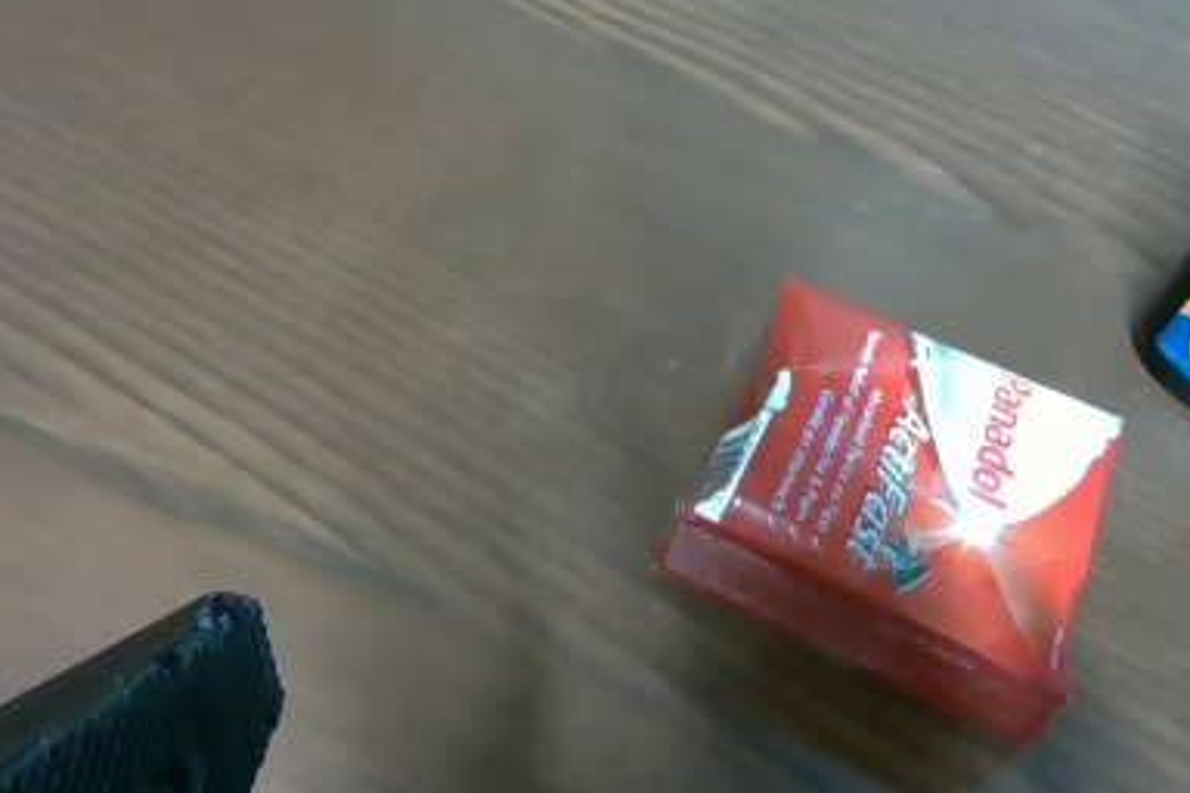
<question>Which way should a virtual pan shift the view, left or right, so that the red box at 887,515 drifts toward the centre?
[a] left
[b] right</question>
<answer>b</answer>
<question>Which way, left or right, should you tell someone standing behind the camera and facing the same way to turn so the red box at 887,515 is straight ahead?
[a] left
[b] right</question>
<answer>b</answer>
